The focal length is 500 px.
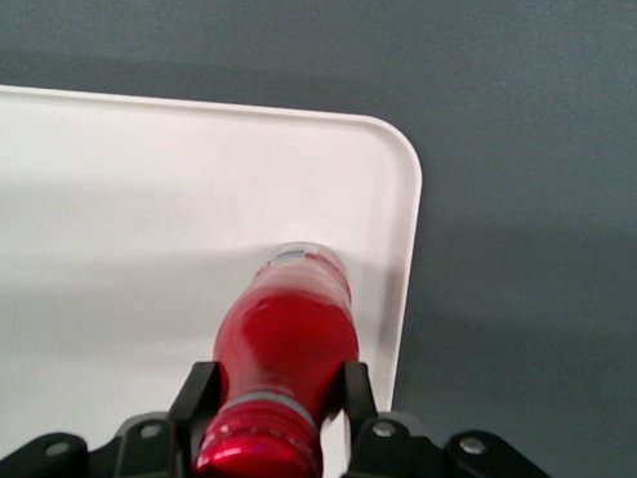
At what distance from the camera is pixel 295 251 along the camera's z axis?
0.27m

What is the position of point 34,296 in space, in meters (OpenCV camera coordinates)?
(-0.170, 0.035, 0.292)

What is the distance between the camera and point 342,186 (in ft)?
0.91

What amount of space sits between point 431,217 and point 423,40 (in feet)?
0.32

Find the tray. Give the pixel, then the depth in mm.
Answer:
(80, 204), 278 mm

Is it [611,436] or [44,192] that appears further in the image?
[611,436]

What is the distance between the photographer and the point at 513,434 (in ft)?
1.05

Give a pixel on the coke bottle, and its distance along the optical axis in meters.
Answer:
(286, 340), 0.153 meters

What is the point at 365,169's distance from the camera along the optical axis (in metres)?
0.28

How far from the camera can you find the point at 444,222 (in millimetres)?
285

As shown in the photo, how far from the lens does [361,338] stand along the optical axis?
30.1 centimetres

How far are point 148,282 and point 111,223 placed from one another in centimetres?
4.1

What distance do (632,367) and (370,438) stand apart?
27.5cm

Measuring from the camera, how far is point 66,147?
0.27 meters

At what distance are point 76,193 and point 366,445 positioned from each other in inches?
9.34

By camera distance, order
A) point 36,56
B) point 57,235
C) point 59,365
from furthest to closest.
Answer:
point 59,365, point 57,235, point 36,56

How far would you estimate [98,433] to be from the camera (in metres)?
0.32

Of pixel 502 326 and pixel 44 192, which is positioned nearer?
pixel 44 192

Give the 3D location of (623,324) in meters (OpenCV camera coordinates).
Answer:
(0.182, 0.051, 0.302)
